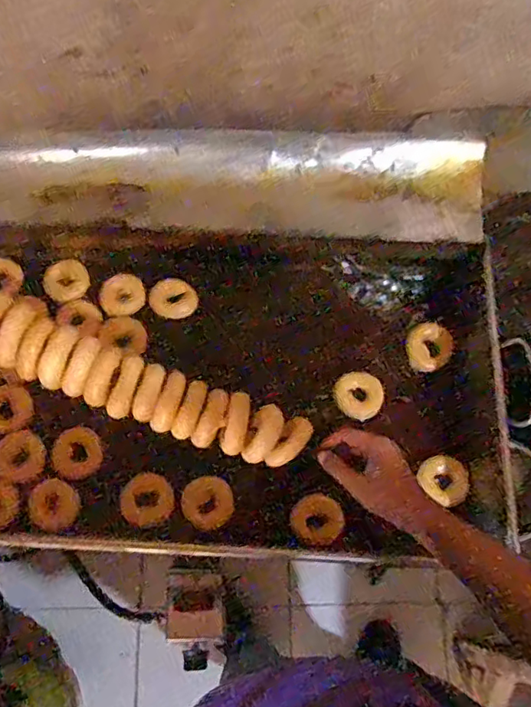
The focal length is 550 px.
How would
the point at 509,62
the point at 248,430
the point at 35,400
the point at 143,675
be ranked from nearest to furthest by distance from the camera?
1. the point at 248,430
2. the point at 509,62
3. the point at 35,400
4. the point at 143,675

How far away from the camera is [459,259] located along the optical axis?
0.864 metres

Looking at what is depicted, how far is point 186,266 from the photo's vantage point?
0.931 metres

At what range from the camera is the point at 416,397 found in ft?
2.985

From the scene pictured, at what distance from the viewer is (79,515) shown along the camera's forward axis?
0.809 m

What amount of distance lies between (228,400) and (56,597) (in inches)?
42.33

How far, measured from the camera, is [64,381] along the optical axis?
0.644 metres

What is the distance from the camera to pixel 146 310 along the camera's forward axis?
3.036ft

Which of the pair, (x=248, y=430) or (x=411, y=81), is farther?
(x=411, y=81)

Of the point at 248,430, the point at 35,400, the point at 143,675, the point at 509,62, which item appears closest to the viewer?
the point at 248,430

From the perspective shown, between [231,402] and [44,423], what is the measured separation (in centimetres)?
34.9

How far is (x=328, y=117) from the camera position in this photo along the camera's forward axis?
0.823 metres

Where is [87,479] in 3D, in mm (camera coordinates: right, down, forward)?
(-276, 196, 834)

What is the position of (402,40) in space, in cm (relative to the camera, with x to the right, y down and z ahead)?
(17.4, -39.9, 74.8)

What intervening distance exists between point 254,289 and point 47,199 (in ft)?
1.183

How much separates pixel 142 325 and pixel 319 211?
1.107ft

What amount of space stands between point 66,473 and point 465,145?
2.520 feet

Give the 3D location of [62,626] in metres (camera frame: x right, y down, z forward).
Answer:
(-0.539, 0.723, 1.402)

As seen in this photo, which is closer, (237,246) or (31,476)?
(31,476)

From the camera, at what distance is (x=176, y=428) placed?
0.670m

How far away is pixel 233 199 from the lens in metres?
0.891

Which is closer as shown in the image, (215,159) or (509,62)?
(509,62)

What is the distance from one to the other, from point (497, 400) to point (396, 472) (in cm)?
24.6
